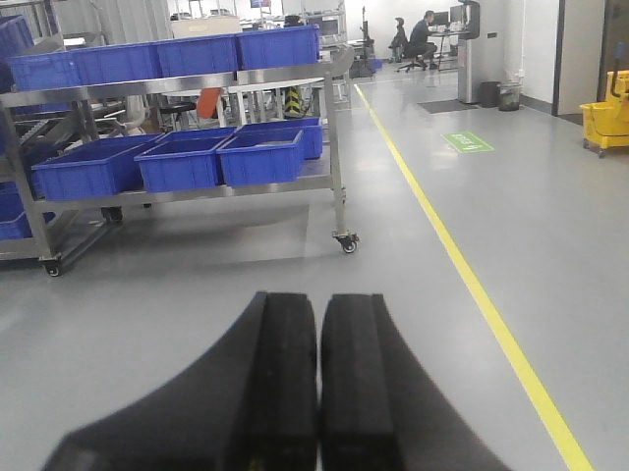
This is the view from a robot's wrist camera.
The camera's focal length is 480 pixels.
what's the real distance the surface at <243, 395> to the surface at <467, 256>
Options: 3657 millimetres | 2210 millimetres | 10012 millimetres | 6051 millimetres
2210 millimetres
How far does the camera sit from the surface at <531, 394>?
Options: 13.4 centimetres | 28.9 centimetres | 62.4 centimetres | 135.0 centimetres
135.0 centimetres
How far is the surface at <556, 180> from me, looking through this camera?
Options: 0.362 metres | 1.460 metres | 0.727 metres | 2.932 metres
2.932 metres
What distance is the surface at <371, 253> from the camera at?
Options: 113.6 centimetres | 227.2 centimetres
227.2 centimetres
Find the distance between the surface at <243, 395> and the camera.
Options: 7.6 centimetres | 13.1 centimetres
7.6 centimetres
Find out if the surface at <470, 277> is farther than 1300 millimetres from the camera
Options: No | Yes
Yes
